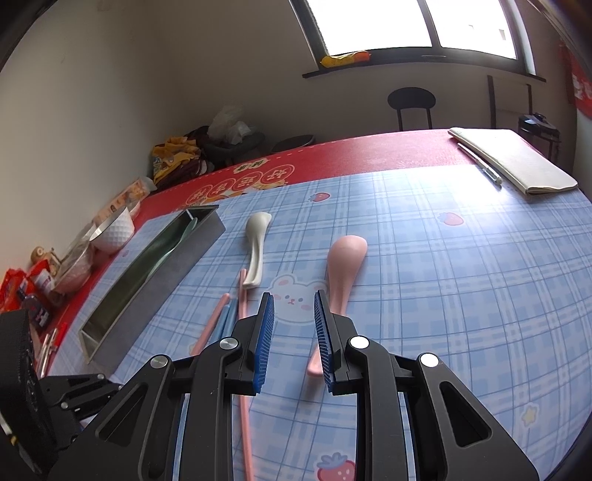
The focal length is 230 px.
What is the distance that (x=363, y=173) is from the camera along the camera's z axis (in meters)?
0.336

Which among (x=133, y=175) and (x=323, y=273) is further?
(x=133, y=175)

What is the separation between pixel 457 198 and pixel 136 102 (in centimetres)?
136.3

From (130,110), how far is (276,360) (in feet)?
4.214

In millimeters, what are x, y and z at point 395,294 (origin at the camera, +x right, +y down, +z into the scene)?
(84, 39, 168)

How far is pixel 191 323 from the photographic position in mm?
215

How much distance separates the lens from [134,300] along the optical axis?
0.704 feet

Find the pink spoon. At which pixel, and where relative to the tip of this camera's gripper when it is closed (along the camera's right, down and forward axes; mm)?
[346,252], offset (47, -31, 69)

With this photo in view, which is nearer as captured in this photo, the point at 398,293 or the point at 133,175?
the point at 398,293

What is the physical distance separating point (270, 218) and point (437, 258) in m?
0.209

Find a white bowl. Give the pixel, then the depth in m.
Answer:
(115, 229), 0.441 m

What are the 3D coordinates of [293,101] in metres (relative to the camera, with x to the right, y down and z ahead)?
(0.006, -0.768, 1.039)

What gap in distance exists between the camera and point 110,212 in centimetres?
65.7

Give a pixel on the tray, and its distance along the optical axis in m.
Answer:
[178, 266], 0.269 m

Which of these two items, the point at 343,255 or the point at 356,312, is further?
the point at 343,255

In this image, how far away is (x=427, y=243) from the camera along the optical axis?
0.634 ft

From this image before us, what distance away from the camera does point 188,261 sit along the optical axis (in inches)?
11.16

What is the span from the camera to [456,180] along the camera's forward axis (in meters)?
0.247

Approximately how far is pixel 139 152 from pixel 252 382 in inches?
48.02

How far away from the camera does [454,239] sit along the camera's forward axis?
18.3 centimetres

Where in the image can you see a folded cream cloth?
(514, 163)
